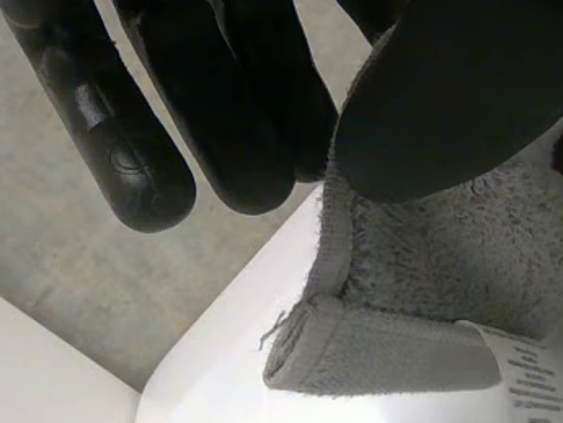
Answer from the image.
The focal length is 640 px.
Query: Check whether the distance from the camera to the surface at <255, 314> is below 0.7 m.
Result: Yes
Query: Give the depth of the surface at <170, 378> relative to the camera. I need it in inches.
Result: Close to 23.9 in.
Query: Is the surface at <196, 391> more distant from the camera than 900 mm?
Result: No
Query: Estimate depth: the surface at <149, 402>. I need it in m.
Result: Roughly 0.617 m from the viewpoint.
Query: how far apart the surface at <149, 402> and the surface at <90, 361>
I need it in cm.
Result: About 8.8 cm apart.
